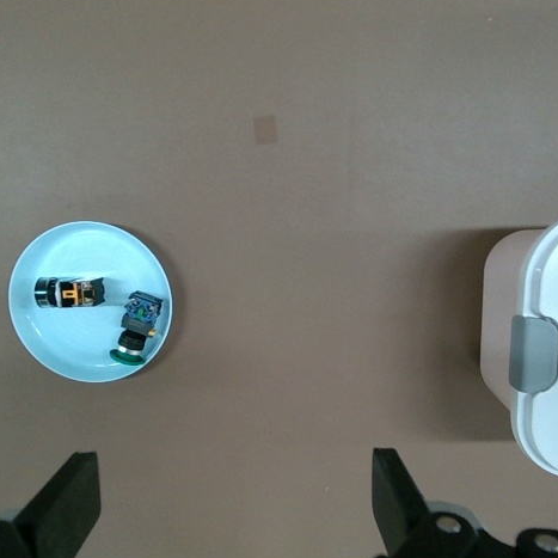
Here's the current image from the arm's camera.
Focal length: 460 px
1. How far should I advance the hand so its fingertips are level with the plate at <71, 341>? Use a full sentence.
The along-axis distance from the fingertips to the plate at <71, 341> works out to 0.381 m.
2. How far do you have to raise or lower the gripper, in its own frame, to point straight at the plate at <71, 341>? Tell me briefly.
You'd move 0.040 m down.
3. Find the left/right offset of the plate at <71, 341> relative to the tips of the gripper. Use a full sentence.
Measured sideways from the fingers, the position of the plate at <71, 341> is 0.224 m left.
